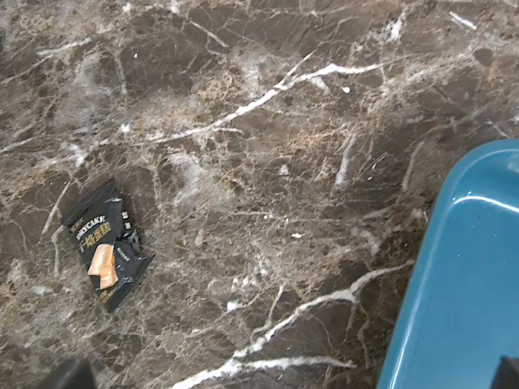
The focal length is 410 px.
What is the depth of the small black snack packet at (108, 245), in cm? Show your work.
Actual size ~ 7.7 cm
Opposite edges: (85, 198), (131, 290)
Size in pixels = sqrt((131 - 85)**2 + (290 - 198)**2) = 103 px
Distance from the camera = focal length * actual size / size in pixels = 410 * 7.7 / 103 = 30.7 cm
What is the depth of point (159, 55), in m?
0.35
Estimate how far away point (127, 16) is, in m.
0.36
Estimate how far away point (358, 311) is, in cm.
30.6
